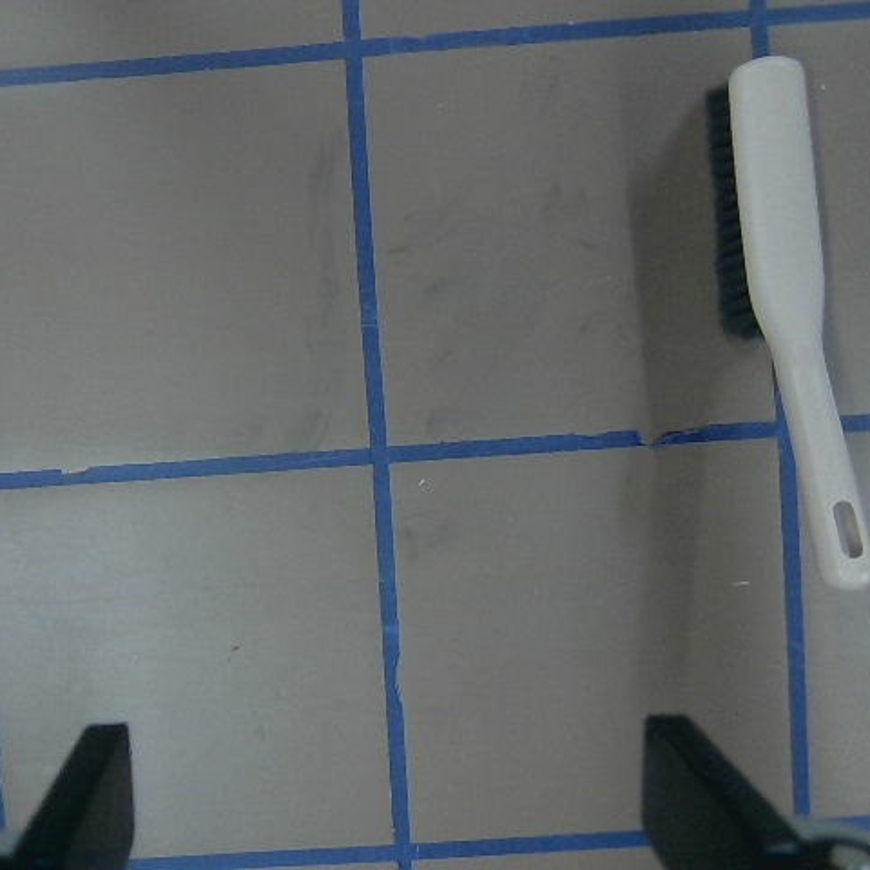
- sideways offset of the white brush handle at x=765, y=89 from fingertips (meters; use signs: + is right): 0.224
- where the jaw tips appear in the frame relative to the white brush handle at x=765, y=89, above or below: below
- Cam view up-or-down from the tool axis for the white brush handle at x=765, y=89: up
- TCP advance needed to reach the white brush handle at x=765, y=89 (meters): 0.304
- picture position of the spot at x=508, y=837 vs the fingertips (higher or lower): lower
